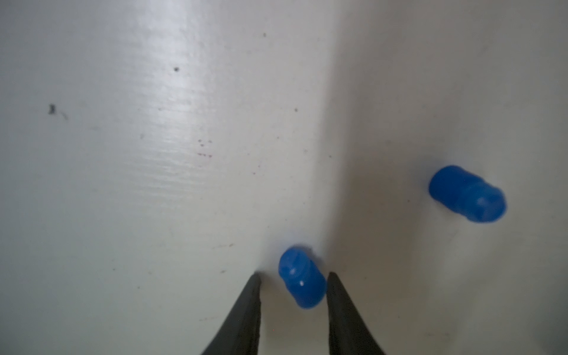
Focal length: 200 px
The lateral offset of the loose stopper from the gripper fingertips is 0.005 m to the right.
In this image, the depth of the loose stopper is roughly 0.076 m.
